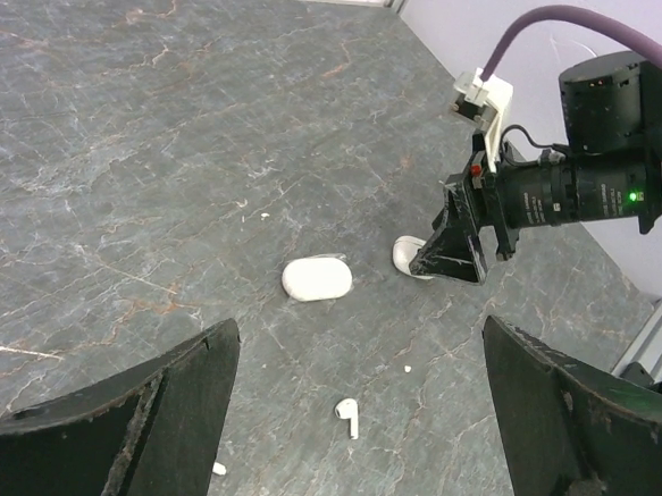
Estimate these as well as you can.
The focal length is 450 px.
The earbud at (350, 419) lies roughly 239 mm from the fingertips.
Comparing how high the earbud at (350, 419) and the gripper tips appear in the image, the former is lower.
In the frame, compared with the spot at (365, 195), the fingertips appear lower.
